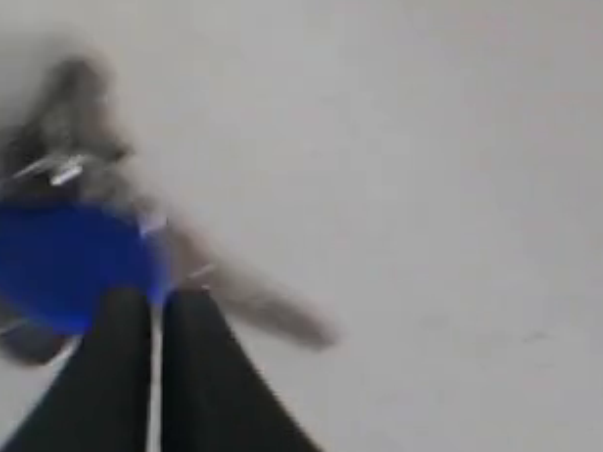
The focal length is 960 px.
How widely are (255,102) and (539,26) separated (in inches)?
2.71

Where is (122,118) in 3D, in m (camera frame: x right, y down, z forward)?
(-0.037, -0.022, 0.196)

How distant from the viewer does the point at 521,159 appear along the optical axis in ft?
0.720

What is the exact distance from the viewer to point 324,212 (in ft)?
0.676

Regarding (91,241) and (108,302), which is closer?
(108,302)

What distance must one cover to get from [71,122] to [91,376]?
107mm

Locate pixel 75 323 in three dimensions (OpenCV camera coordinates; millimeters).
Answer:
(-39, 17, 168)

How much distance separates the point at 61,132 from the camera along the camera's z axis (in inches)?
7.45

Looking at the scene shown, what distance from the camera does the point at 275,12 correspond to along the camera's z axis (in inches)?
8.15

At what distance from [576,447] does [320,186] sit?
0.074 meters

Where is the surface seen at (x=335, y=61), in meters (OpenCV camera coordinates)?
(0.008, -0.036, 0.210)

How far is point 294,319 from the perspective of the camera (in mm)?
202

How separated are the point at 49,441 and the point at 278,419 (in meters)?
0.020

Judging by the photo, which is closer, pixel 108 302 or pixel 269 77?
pixel 108 302

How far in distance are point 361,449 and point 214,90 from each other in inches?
3.06

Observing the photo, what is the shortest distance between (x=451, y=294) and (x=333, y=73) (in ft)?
0.172

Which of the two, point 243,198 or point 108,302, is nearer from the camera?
point 108,302

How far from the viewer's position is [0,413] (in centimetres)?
18.4

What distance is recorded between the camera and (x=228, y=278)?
0.199m

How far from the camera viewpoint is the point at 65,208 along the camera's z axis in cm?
17.9

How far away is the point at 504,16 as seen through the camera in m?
0.222
